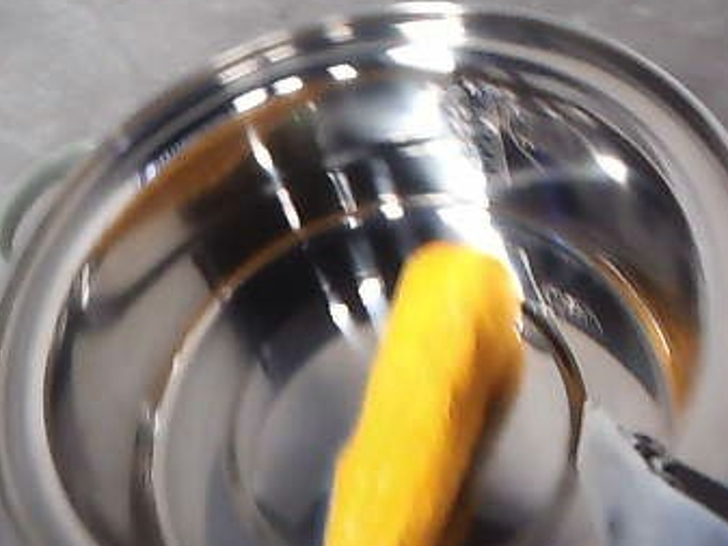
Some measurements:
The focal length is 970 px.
<question>please estimate depth for the spot at pixel column 463, row 102
[centimeters] Format: JSON</question>
<answer>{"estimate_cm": 35.2}</answer>
<question>From the camera, how far is the spot at pixel column 392, row 76, in centimeters? Format: JSON</question>
<answer>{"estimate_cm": 35.6}</answer>
<question>Which one is closer up, the corn cob near column 424, row 426 or the spot at pixel column 208, row 292? Format: JSON</question>
<answer>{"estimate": "corn cob near column 424, row 426"}</answer>
<question>depth of the spot at pixel column 562, row 46
[centimeters] Format: JSON</question>
<answer>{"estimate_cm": 32.4}</answer>
<question>What distance separates the spot at pixel column 480, row 478 from the camera, in centimeters? Format: JSON</question>
<answer>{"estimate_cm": 34.9}</answer>
<question>the spot at pixel column 497, row 134 further from lens than the spot at pixel column 722, row 531
Format: JSON</question>
<answer>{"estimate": true}</answer>
<question>From the corn cob near column 424, row 426, how far is the spot at pixel column 208, row 292, in centimeters? Format: JSON</question>
<answer>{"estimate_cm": 11.8}</answer>
<question>Tell me how far it is between the spot at pixel column 722, row 531 and the spot at pixel column 480, row 478. [centimeters] Format: JSON</question>
<answer>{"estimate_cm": 24.7}</answer>
